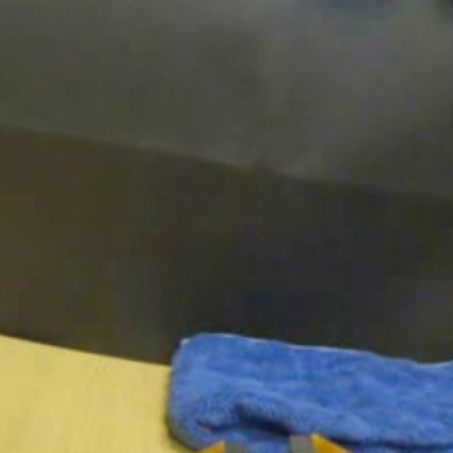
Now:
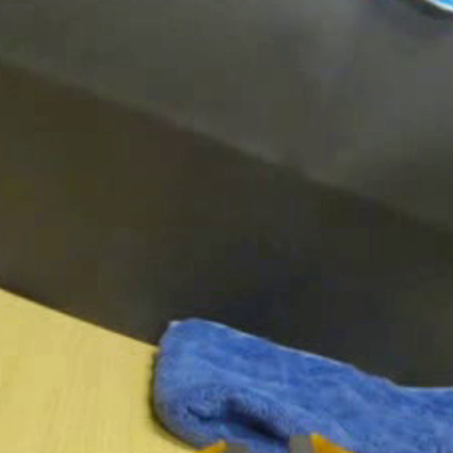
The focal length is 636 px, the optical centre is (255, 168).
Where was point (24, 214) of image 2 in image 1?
[19, 258]
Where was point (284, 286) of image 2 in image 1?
[287, 284]
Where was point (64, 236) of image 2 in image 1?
[62, 273]
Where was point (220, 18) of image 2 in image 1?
[161, 37]
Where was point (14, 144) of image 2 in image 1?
out of view
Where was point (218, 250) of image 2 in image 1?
[213, 261]
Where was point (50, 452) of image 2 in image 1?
out of view
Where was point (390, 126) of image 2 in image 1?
[354, 109]
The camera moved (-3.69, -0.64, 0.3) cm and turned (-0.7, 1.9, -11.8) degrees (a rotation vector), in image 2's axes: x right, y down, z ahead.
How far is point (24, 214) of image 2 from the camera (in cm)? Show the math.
In image 1: (19, 258)
Lens distortion: too large to triangulate
Estimated depth ~ 46.6 cm
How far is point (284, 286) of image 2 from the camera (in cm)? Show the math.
In image 1: (287, 284)
Lens distortion: too large to triangulate
Estimated depth ~ 51.6 cm
